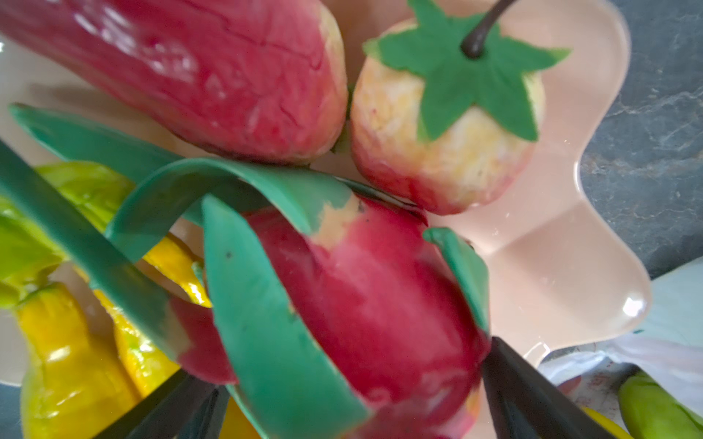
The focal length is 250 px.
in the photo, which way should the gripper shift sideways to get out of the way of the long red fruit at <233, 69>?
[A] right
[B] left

[A]

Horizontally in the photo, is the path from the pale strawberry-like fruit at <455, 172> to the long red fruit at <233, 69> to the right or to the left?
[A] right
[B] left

[B]

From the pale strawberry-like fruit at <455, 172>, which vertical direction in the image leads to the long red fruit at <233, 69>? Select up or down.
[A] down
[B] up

[B]

